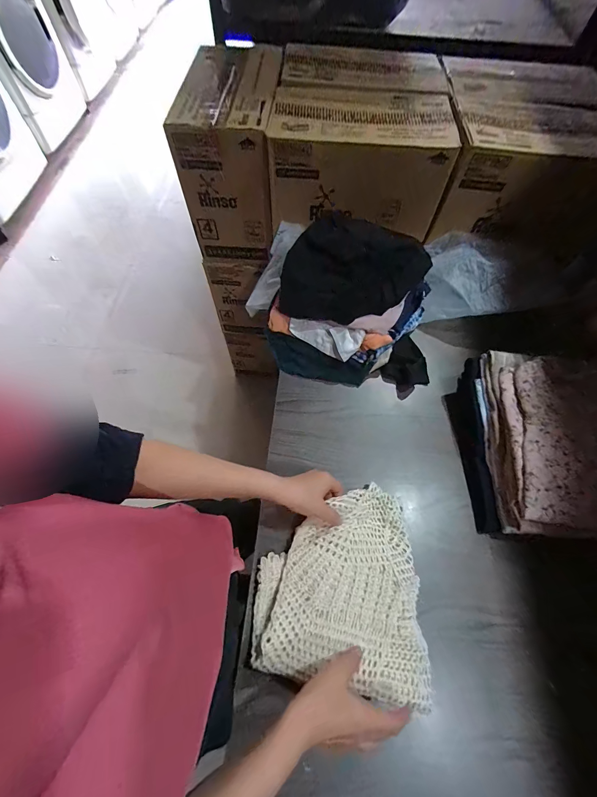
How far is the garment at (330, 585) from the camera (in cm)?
51.1
